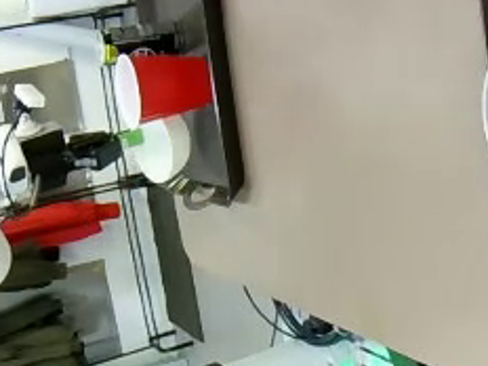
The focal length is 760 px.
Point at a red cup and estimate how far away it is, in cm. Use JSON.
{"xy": [156, 85], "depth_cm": 90.0}
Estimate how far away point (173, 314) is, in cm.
439.5
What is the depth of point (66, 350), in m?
4.027
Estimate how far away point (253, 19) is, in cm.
81.7
